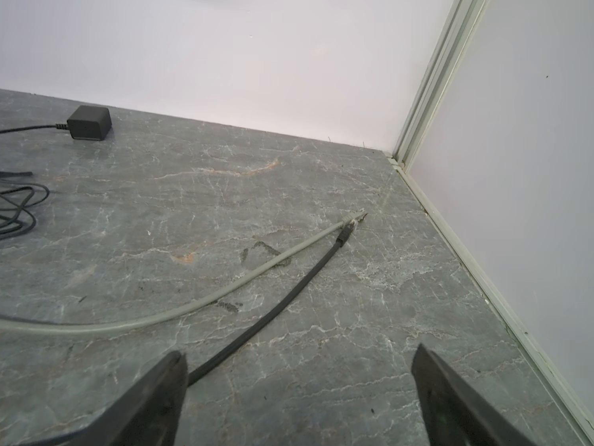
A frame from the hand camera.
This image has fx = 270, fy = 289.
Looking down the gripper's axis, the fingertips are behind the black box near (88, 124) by 0.30 m.
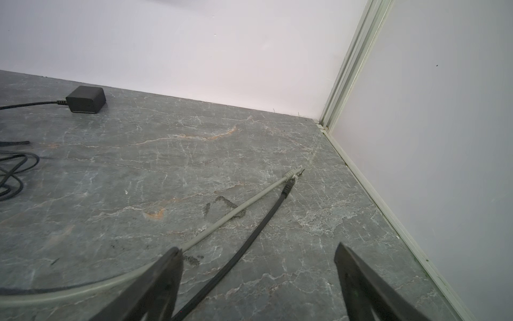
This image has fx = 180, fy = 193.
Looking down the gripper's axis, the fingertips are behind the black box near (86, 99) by 0.24 m.
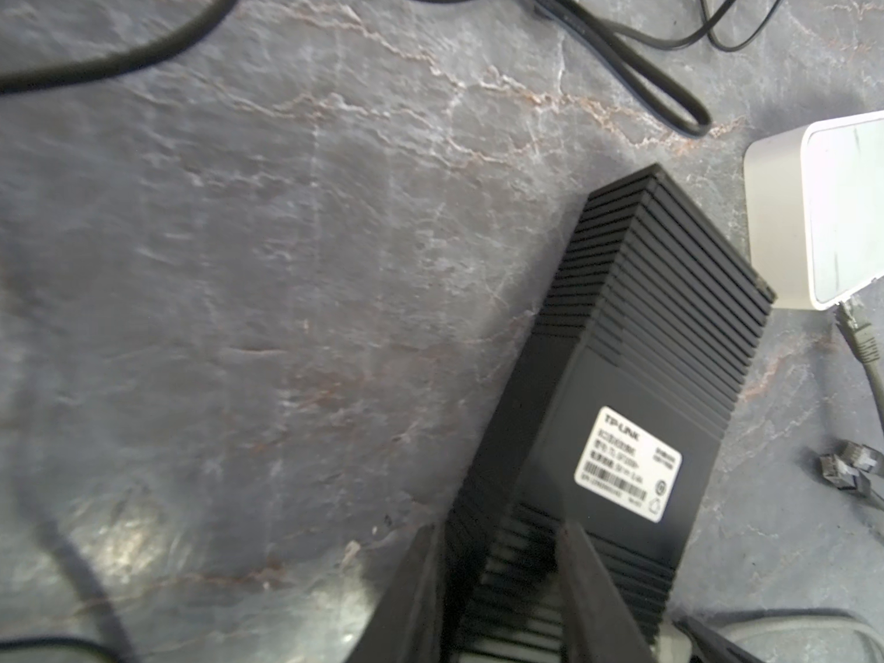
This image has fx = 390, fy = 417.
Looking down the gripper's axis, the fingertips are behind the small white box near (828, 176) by 0.10 m.
